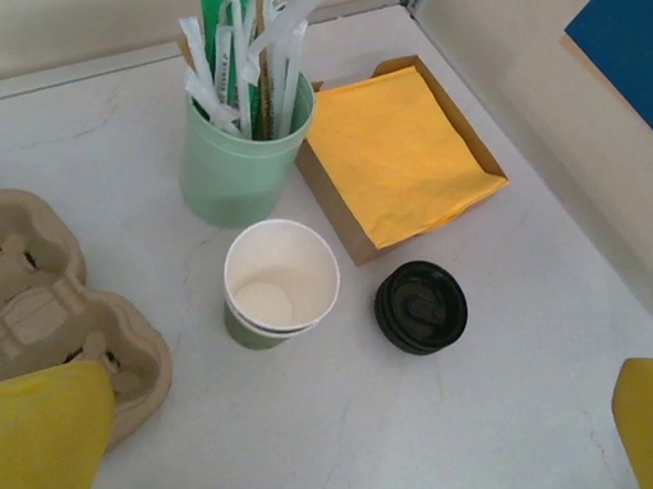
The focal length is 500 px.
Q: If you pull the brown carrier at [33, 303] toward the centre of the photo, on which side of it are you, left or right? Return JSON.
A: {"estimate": "right"}
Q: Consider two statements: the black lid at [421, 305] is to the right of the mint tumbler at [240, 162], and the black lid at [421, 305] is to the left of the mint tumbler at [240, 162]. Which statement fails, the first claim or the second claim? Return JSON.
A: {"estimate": "the second claim"}
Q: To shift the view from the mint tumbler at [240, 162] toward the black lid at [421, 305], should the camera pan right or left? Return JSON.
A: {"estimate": "right"}
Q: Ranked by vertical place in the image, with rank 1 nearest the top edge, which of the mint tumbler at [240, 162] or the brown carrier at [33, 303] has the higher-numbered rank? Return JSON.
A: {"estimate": "the brown carrier"}
